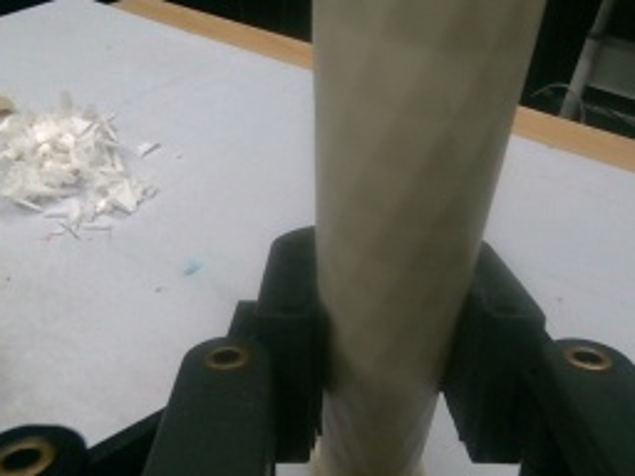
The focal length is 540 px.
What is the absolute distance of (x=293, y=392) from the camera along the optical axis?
0.264 feet

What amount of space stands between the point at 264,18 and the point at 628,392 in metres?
1.696

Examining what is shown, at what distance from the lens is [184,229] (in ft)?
1.106

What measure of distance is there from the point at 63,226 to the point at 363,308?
0.306 m

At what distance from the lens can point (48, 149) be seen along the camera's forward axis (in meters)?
0.377

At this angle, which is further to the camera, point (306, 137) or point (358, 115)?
point (306, 137)

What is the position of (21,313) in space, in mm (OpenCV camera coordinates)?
(-153, 39, 280)

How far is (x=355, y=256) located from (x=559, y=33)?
1838 mm

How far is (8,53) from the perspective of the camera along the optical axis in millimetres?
543

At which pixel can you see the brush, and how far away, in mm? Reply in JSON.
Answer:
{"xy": [415, 184], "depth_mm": 65}

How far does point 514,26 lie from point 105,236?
1.025 ft

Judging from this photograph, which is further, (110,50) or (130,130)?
(110,50)

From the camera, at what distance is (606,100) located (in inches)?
63.96

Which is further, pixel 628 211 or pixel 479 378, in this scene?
pixel 628 211

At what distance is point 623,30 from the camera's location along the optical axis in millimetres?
1467

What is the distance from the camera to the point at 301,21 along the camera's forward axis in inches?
65.03

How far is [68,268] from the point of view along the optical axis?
307 millimetres

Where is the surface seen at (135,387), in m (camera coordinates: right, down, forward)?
(-0.084, 0.069, 0.248)
